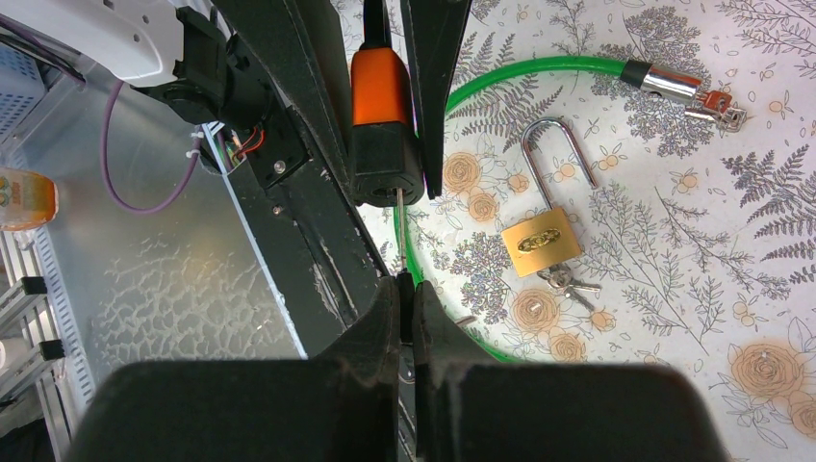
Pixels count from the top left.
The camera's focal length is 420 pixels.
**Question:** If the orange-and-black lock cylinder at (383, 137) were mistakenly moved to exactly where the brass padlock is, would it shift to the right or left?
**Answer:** right

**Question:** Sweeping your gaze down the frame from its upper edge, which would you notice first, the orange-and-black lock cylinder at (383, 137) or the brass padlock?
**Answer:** the orange-and-black lock cylinder

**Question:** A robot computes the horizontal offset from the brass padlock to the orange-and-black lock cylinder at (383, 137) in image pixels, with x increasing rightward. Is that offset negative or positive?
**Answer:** negative

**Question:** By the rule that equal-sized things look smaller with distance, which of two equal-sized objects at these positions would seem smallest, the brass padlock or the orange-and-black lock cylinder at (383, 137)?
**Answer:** the brass padlock

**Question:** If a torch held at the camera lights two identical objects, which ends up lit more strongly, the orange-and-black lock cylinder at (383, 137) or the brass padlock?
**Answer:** the orange-and-black lock cylinder

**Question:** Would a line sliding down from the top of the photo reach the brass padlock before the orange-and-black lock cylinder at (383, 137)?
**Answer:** no

